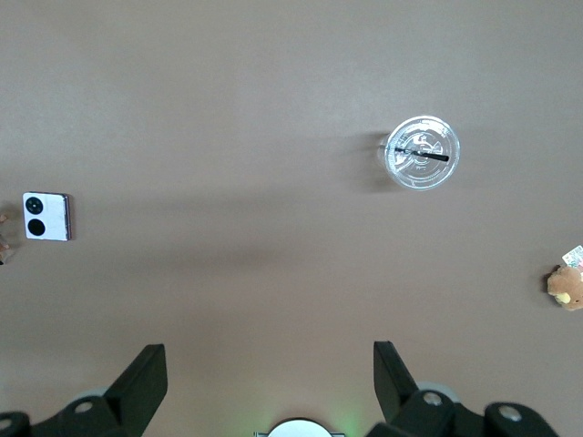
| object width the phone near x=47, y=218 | 0.081 m |
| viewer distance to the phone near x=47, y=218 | 0.623 m |
